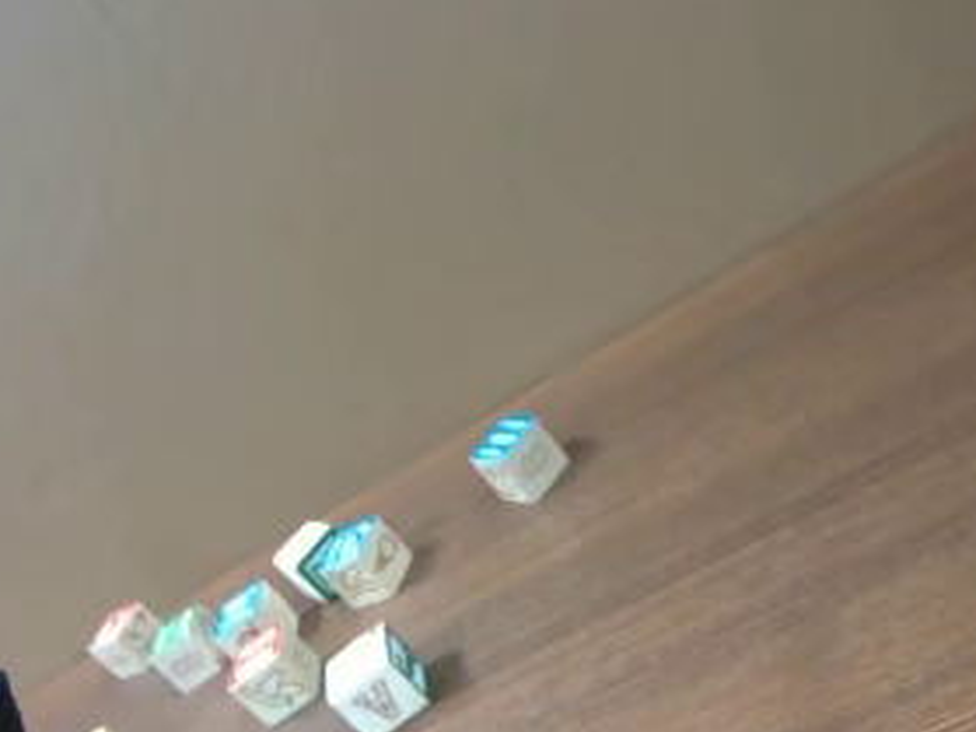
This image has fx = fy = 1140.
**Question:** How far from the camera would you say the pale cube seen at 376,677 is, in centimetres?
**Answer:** 45.3 centimetres.

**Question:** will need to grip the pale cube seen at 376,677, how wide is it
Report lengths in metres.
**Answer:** 0.040 metres.

